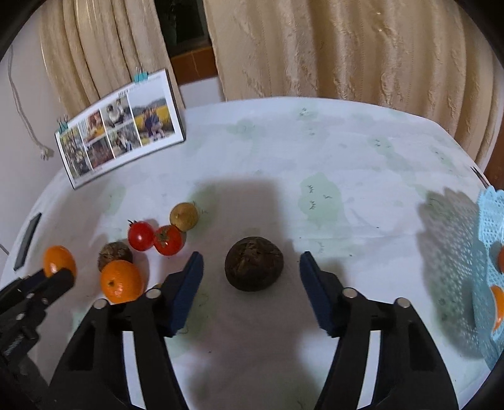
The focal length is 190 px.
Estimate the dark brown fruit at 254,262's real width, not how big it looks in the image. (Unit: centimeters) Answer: 3.9cm
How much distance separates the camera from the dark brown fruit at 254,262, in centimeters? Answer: 12.3cm
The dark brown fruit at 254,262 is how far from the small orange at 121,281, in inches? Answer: 4.0in
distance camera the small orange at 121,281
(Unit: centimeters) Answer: 11.6cm
